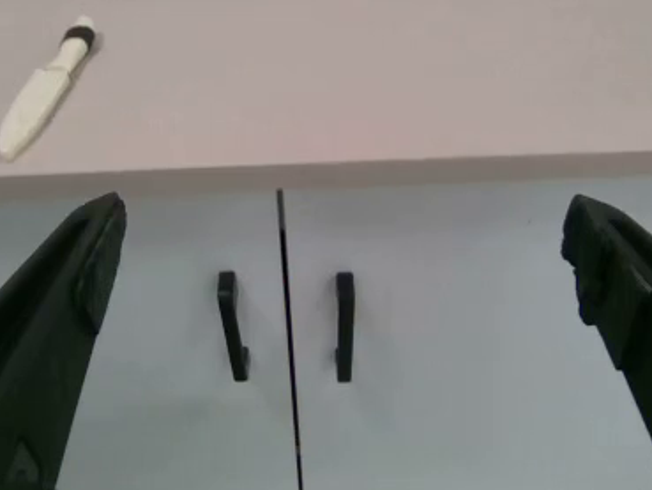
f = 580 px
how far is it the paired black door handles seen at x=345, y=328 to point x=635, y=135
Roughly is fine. 22 cm
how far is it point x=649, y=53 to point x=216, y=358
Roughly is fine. 39 cm
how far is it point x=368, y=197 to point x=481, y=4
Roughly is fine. 25 cm
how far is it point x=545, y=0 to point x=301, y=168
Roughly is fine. 32 cm
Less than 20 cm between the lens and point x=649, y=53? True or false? false
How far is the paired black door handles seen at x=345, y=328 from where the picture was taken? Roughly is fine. 40 cm
